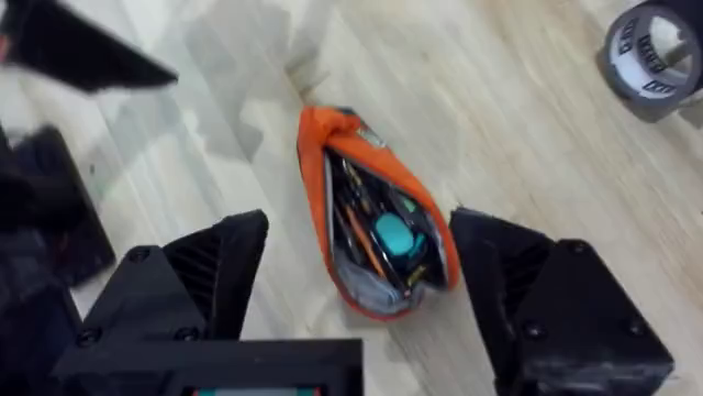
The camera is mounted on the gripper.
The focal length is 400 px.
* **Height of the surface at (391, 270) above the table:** 3.8 cm
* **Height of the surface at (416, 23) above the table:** 0.0 cm
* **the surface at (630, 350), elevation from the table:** 34.8 cm
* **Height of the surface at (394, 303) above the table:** 5.2 cm
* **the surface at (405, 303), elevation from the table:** 4.5 cm
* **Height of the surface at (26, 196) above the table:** 8.1 cm
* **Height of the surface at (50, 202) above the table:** 5.0 cm
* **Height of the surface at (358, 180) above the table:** 3.3 cm
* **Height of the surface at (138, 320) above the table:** 35.4 cm
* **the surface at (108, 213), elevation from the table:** 0.0 cm
